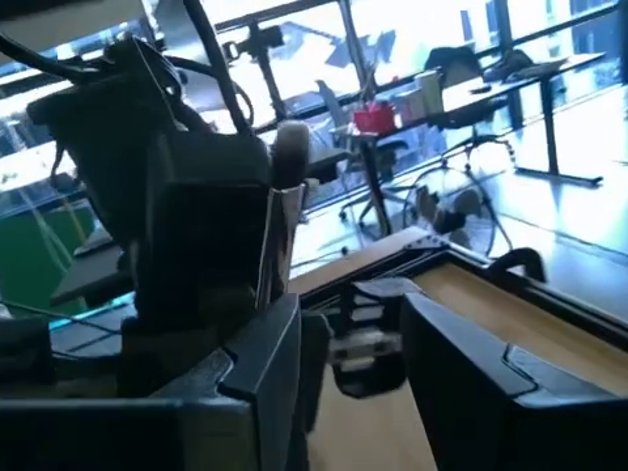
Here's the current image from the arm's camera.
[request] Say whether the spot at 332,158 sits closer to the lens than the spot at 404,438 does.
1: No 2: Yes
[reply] 1
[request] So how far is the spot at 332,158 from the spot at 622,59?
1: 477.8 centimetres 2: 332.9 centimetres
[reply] 1
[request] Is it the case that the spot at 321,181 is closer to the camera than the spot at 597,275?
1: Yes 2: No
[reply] 1
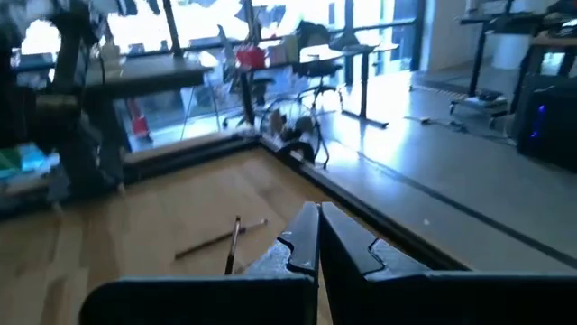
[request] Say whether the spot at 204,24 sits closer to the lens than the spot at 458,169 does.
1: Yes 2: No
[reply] 2
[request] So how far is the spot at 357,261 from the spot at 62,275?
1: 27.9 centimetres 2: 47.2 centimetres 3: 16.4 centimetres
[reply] 2
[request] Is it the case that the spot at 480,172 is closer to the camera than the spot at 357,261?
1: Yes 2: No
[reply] 2
